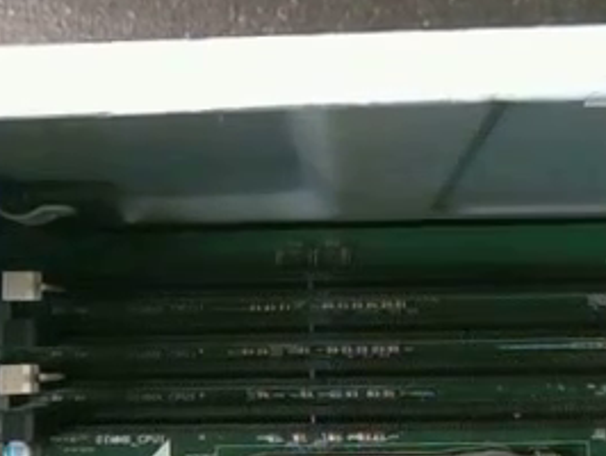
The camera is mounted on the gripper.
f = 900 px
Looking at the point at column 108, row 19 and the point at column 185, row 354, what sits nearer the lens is the point at column 108, row 19.
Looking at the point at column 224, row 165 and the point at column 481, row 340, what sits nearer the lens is the point at column 224, row 165.
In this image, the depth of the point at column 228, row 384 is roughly twenty-one centimetres.
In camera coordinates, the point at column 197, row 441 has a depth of twenty-one centimetres.
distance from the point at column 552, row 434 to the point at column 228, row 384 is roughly eight centimetres
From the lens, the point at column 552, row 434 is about twenty centimetres away.
